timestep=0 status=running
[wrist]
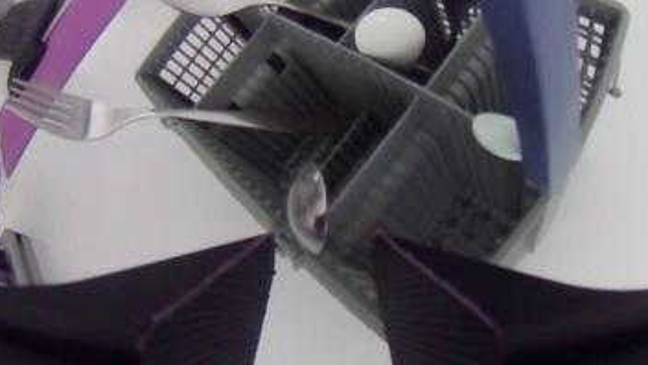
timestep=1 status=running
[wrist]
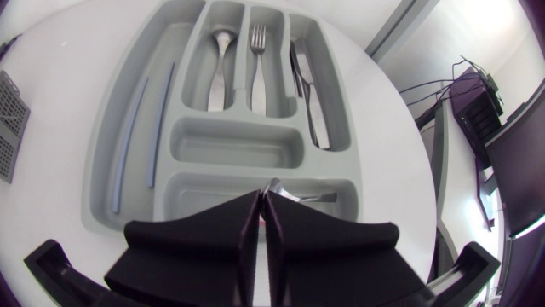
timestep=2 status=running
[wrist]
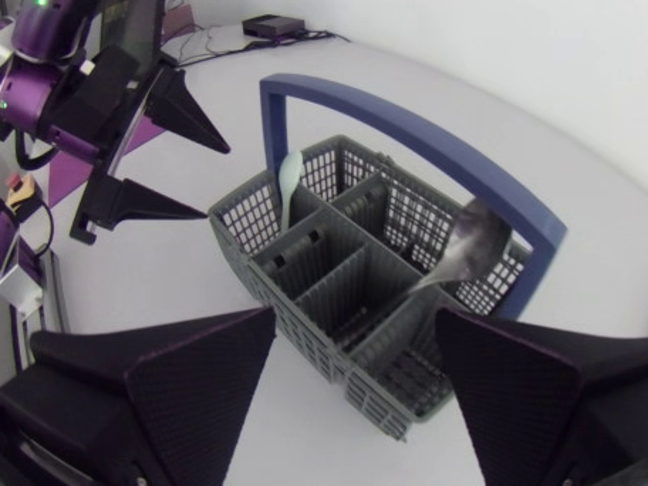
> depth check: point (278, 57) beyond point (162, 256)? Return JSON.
{"result": true}
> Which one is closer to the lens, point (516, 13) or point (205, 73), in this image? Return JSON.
{"result": "point (516, 13)"}
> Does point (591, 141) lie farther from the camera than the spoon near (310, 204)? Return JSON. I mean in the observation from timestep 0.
{"result": true}
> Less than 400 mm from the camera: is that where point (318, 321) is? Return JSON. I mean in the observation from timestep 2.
{"result": true}
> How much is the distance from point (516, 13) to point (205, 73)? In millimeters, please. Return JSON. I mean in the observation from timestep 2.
{"result_mm": 775}
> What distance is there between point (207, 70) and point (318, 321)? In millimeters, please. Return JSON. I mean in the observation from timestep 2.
{"result_mm": 808}
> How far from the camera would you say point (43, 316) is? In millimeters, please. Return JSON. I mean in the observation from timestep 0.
{"result_mm": 42}
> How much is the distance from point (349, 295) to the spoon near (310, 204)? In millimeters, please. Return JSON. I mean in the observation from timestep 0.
{"result_mm": 39}
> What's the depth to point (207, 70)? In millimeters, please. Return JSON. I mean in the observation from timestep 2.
{"result_mm": 769}
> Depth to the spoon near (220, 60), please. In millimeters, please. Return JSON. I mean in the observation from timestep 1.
{"result_mm": 258}
